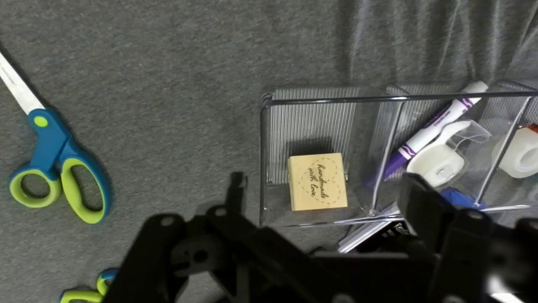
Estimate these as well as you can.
Query: I'd like to know the width of the wooden block at (318, 182). Answer in a sentence.
Result: The wooden block at (318, 182) measures 5.5 centimeters across.
Query: From this vantage point, how far off is the wooden block at (318, 182)? Answer in a sentence.
Result: Relative to the camera, the wooden block at (318, 182) sits at a depth of 29.6 centimeters.
